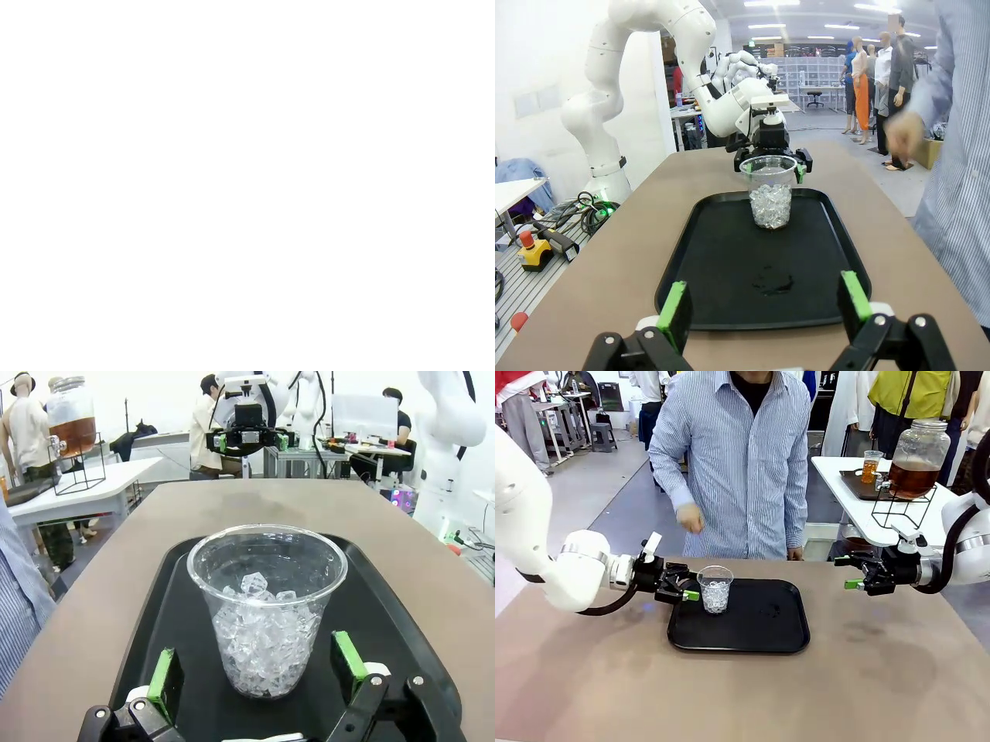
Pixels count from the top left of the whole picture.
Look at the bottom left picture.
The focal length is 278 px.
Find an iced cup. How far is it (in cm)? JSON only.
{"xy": [267, 603], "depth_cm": 13.4}
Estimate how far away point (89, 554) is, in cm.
220.7
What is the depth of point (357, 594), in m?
0.309
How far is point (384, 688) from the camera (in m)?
0.092
